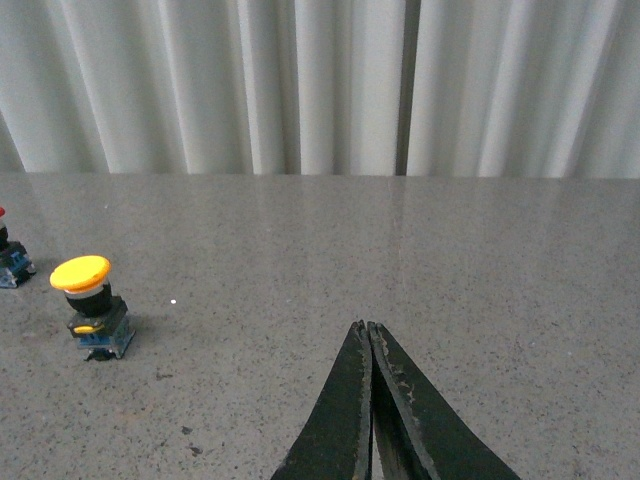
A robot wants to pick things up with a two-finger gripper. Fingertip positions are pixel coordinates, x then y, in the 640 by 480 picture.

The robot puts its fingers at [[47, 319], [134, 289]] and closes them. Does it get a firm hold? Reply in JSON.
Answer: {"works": true}

